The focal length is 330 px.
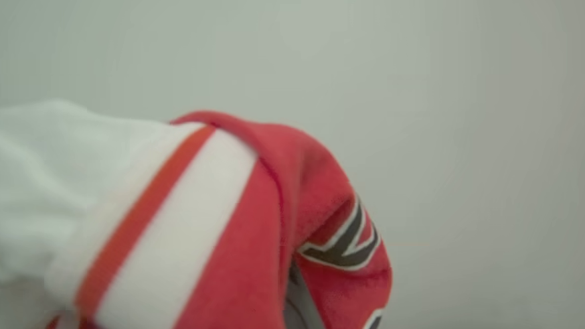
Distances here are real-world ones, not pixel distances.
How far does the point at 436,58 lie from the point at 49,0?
2.527ft

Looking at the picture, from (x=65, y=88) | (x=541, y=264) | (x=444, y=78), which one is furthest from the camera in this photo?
(x=541, y=264)

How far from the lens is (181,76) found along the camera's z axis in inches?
25.41

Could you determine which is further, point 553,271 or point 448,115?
point 553,271

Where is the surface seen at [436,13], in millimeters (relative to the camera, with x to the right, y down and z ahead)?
(298, -314, 760)

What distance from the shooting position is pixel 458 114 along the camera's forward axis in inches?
31.53

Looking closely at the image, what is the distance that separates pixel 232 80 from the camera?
0.671 metres

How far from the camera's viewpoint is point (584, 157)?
2.956ft

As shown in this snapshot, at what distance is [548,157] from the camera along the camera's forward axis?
873mm

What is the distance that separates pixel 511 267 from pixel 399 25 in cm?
68.4

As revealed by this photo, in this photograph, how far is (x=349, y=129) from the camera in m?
0.742

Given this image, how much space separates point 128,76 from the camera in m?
0.619

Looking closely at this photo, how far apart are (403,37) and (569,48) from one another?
425mm

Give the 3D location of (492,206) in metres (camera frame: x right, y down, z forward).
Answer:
(0.499, 0.107, 0.851)

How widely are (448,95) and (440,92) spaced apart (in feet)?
0.074

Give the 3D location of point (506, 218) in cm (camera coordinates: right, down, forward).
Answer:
(54.3, 13.8, 86.5)

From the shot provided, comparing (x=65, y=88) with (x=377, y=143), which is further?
(x=377, y=143)

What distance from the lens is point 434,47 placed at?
76.9cm

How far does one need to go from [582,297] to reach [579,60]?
671 mm

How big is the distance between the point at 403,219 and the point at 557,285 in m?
0.553

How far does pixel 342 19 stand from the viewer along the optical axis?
0.714 metres

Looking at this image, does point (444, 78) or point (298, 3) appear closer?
point (298, 3)

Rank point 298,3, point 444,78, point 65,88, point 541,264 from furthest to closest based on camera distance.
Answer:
1. point 541,264
2. point 444,78
3. point 298,3
4. point 65,88
